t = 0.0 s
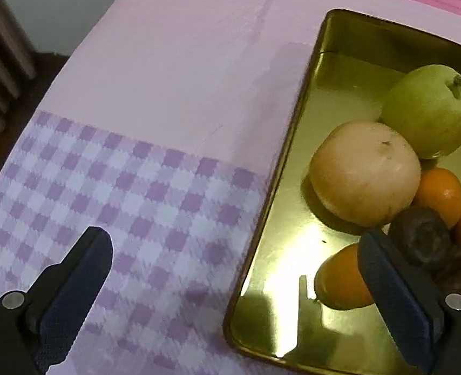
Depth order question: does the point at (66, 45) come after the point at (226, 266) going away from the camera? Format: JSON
{"answer": true}
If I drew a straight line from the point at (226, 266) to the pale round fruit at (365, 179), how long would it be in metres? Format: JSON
{"answer_m": 0.094}
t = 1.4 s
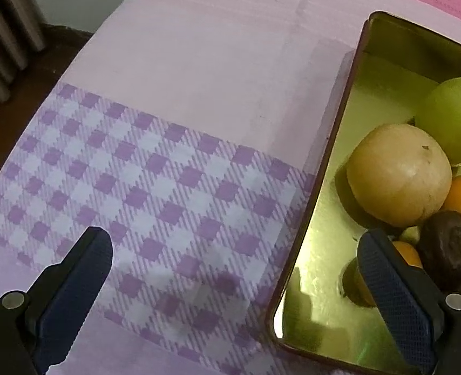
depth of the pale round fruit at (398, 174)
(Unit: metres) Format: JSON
{"answer_m": 0.163}
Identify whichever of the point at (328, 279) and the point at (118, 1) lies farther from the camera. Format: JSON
{"answer": "point at (118, 1)"}
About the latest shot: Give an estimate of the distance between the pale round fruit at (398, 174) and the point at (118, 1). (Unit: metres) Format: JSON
{"answer_m": 0.748}
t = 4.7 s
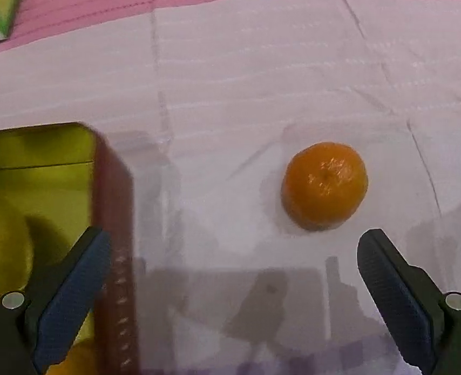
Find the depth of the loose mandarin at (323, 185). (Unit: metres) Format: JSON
{"answer_m": 0.147}
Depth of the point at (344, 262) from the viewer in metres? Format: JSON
{"answer_m": 0.162}
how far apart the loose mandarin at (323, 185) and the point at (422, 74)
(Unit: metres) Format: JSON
{"answer_m": 0.130}
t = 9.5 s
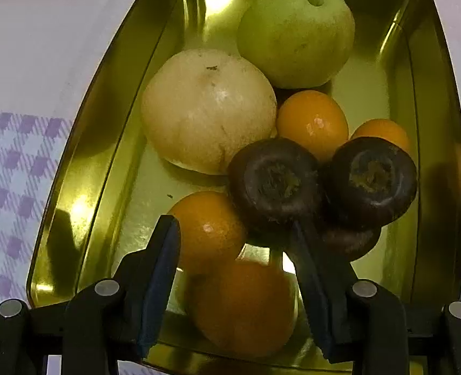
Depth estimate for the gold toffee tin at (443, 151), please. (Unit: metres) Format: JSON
{"answer_m": 0.140}
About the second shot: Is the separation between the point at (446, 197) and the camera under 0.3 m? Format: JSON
{"answer": true}
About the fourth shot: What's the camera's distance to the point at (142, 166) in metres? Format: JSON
{"answer_m": 0.178}
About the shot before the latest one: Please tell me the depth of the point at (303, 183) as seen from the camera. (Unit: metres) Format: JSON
{"answer_m": 0.152}
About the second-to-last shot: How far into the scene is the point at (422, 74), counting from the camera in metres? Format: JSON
{"answer_m": 0.196}
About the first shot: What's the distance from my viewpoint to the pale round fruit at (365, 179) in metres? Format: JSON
{"answer_m": 0.164}
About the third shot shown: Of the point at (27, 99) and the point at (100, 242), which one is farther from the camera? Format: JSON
{"answer": "point at (27, 99)"}
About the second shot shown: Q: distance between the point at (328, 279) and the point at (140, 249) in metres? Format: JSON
{"answer_m": 0.114}
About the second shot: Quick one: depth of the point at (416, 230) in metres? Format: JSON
{"answer_m": 0.177}
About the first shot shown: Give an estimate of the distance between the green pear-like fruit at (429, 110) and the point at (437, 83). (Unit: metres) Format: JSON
{"answer_m": 0.018}
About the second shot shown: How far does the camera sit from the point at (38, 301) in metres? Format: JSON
{"answer_m": 0.072}
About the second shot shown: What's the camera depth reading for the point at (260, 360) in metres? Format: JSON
{"answer_m": 0.174}
